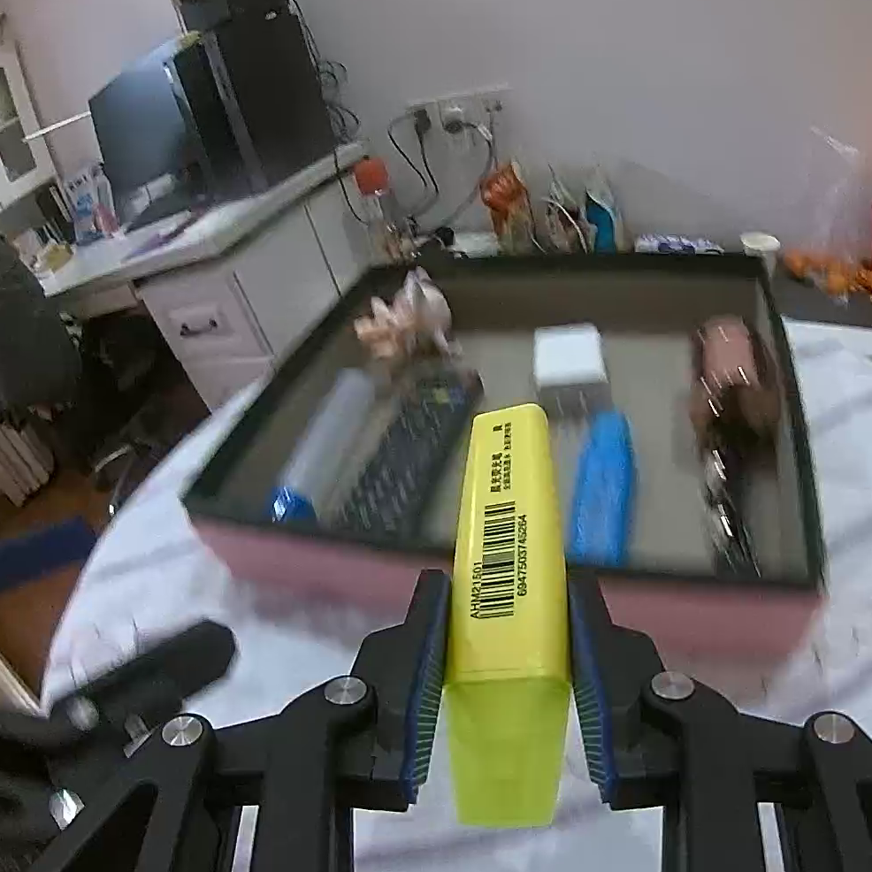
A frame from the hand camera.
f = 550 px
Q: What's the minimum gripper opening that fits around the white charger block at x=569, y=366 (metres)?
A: around 0.039 metres
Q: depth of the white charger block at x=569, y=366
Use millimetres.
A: around 296 millimetres
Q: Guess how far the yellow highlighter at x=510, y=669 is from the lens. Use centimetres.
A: around 10.0 centimetres
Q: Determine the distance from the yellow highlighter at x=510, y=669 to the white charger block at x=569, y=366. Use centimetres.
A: around 21.8 centimetres
